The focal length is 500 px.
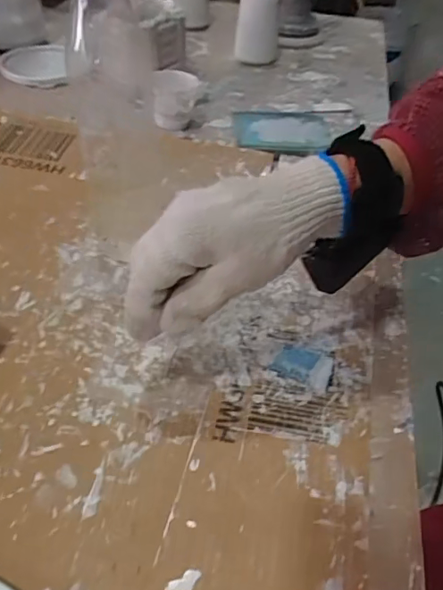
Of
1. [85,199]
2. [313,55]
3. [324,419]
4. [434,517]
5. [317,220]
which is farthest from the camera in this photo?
[313,55]

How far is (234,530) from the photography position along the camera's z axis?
27.7 centimetres

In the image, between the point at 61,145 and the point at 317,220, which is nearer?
the point at 317,220

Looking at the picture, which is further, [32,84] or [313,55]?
[313,55]

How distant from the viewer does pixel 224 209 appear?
0.941ft

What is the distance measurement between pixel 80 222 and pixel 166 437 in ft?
0.849

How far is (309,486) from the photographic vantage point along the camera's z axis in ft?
0.987

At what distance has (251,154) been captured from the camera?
1.985 feet

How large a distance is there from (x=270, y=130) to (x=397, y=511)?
483 millimetres

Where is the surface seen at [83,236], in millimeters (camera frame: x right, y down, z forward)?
(-129, -47, 484)

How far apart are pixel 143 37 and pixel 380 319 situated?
0.464 m

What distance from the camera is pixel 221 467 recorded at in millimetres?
310

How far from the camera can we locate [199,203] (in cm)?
29.2

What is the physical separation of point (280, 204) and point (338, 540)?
198 mm

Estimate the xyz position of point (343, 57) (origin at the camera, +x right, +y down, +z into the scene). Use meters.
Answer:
(0.198, -0.368, 0.890)

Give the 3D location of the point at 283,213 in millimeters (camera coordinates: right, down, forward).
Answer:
(34, -40, 288)

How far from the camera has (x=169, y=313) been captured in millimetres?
303

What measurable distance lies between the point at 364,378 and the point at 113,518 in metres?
0.208

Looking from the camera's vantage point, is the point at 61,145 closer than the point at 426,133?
No

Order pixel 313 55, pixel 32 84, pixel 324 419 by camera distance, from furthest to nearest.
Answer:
1. pixel 313 55
2. pixel 32 84
3. pixel 324 419

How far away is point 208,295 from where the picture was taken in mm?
295

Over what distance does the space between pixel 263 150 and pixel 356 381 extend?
0.336 metres

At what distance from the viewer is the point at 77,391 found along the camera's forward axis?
0.352m
